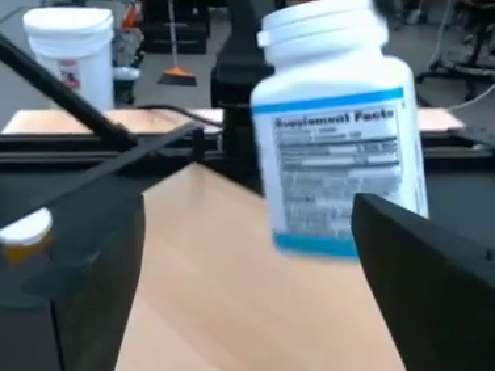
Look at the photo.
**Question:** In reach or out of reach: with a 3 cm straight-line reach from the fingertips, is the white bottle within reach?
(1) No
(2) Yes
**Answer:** (1) No

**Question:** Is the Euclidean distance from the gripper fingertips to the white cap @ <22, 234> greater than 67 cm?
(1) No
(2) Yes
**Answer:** (1) No

